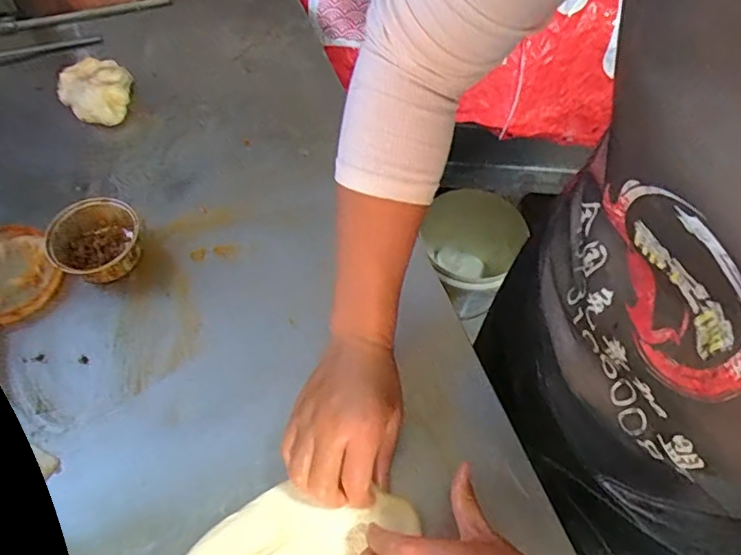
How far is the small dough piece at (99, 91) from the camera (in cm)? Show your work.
Opposite edges: (56, 91), (131, 91)
Actual size ≈ 8.7 cm
Size in the image = 131 − 56 = 75 px
Focal length ≈ 540 px
Distance from the camera = focal length × actual size ÷ size in the image = 540 × 8.7 ÷ 75 = 62.6 cm
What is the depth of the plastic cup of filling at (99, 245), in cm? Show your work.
Opposite edges: (44, 240), (141, 240)
Actual size ≈ 9.2 cm
Size in the image = 141 − 44 = 97 px
Distance from the camera = focal length × actual size ÷ size in the image = 540 × 9.2 ÷ 97 = 51.2 cm
